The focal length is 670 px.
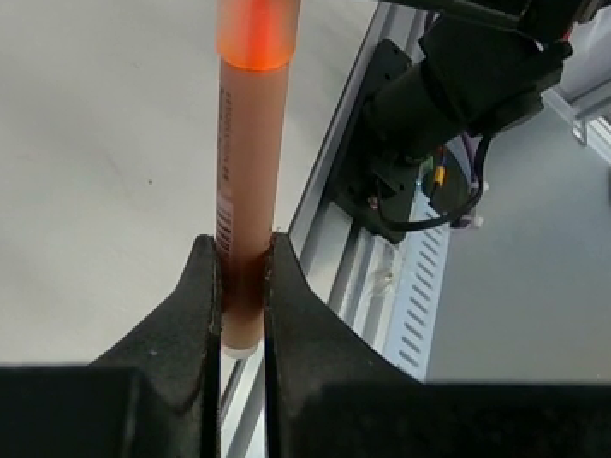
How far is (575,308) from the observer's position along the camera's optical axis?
2.055 ft

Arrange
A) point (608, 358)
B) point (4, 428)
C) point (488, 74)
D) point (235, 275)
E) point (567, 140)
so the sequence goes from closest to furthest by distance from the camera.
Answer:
point (4, 428)
point (235, 275)
point (488, 74)
point (608, 358)
point (567, 140)

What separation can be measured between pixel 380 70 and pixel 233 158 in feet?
1.55

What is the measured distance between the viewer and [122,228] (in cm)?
35.2

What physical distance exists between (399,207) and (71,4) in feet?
0.87

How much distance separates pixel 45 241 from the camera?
0.32 meters

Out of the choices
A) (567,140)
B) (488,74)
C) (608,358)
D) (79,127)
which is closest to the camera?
(79,127)

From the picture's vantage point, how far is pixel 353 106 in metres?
0.53

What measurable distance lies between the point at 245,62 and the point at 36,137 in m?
0.28

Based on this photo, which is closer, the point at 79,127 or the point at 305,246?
the point at 79,127

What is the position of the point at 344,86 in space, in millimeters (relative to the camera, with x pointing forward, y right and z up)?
(535, 31, 115)

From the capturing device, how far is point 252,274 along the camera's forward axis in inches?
4.66

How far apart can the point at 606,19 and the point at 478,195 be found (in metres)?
0.34

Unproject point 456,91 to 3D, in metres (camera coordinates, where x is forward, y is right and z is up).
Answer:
(0.449, 0.099, 0.092)

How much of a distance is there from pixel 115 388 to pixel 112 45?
0.39 meters

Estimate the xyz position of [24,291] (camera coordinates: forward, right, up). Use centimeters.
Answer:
(30.5, -13.0, -2.9)

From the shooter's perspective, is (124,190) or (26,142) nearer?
(26,142)

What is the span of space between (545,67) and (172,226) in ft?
0.81

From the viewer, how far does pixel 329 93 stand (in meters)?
0.52

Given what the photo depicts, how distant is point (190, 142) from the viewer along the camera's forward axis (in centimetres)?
40.6

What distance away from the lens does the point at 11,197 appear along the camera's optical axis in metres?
0.32

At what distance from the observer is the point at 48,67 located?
1.171ft

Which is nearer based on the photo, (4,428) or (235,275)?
(4,428)
